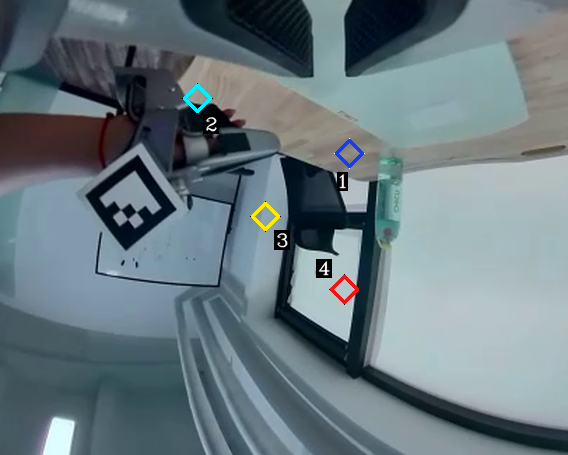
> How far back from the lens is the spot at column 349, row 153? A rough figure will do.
About 57 cm from the camera.
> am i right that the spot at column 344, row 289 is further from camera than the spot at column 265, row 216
No.
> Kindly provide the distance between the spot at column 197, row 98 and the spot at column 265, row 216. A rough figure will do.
132 cm or so.
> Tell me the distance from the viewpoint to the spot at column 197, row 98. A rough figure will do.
Roughly 42 cm.
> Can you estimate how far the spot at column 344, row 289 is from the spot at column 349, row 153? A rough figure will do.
Looks like 92 cm.
